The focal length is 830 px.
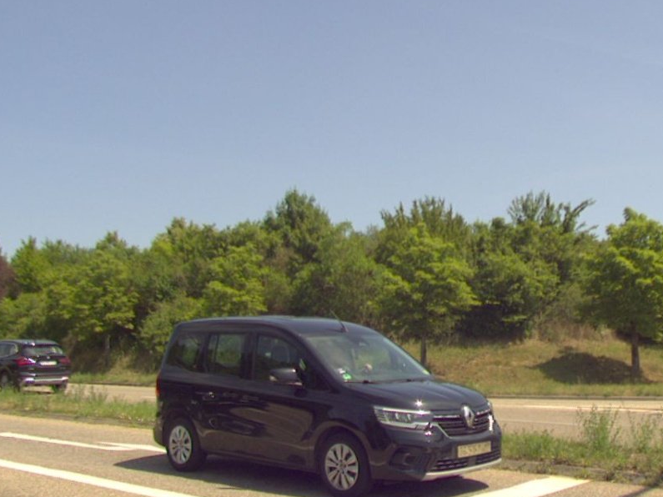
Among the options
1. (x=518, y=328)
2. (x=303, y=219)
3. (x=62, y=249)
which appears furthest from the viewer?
(x=62, y=249)

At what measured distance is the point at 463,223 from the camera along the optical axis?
4224 centimetres

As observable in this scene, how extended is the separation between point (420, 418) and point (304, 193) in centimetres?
4424

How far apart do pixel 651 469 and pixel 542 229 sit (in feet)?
130

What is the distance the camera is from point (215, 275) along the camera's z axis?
45507 millimetres

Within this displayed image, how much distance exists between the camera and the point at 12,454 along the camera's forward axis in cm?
1175

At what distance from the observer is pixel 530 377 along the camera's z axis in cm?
3391

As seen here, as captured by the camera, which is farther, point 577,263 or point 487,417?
point 577,263

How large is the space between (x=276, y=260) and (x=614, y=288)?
1901 centimetres

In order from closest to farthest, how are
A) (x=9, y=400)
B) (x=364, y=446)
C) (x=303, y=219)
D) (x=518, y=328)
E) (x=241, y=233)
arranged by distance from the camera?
(x=364, y=446) → (x=9, y=400) → (x=518, y=328) → (x=241, y=233) → (x=303, y=219)

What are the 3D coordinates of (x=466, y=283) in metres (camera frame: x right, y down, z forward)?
(6.48, 1.58, 39.34)

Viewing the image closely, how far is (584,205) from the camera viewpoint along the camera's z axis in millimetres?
45876

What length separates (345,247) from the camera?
39678 mm

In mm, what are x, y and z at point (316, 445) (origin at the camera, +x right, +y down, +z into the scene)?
(-140, 1882, 8091)

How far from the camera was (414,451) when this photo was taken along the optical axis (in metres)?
7.54

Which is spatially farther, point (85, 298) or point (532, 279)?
point (85, 298)

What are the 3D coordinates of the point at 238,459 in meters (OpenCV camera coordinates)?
(-1.02, 2.25, 9.08)

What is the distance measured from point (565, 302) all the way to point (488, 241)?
505 cm

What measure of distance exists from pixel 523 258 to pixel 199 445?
3311 centimetres

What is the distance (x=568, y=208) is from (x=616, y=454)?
38421mm

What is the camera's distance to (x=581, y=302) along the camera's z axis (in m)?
39.9

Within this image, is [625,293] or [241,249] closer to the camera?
[625,293]

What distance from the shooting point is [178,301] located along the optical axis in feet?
147
